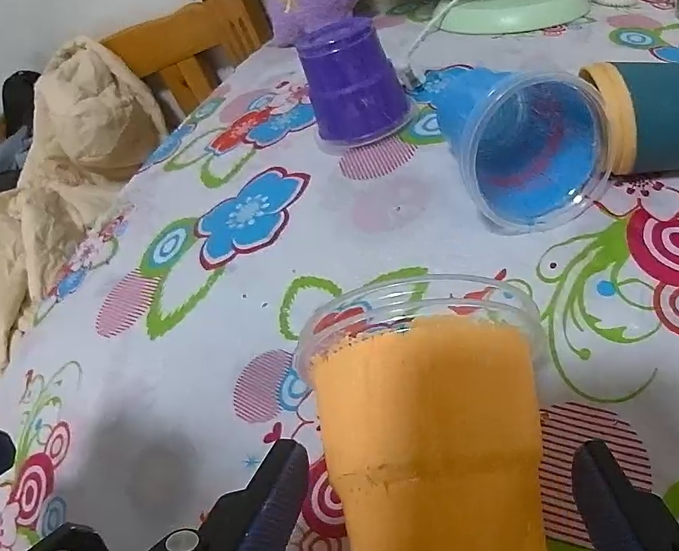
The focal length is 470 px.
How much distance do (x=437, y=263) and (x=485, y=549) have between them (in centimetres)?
14.6

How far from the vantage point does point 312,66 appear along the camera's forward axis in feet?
0.932

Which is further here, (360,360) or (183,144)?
(183,144)

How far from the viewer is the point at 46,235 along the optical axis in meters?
0.515

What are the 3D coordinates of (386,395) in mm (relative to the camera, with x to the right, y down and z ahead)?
(11, 28, 108)

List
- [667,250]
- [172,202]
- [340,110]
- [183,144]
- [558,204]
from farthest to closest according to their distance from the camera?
1. [183,144]
2. [172,202]
3. [340,110]
4. [558,204]
5. [667,250]

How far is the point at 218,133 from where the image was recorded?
0.442 meters

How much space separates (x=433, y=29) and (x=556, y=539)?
19.15 inches

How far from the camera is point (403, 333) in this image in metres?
0.112

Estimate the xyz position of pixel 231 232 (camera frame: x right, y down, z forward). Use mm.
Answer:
(-72, -29, 304)

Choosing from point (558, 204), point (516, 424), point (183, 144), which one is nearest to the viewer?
point (516, 424)

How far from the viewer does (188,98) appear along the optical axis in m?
0.786

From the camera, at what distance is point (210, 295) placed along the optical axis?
0.886 feet

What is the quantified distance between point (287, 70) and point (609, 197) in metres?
0.411

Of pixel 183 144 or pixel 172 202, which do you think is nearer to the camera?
pixel 172 202

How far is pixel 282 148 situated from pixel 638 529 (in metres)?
0.347

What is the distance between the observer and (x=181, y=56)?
71.0 centimetres

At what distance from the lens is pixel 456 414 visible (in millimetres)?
103

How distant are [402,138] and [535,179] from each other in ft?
0.356

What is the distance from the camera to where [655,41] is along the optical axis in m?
0.311

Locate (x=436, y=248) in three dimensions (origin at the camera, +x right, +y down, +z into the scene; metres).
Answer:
(0.047, -0.013, 0.225)

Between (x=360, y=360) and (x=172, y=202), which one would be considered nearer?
(x=360, y=360)

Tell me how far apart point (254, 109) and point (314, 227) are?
237mm
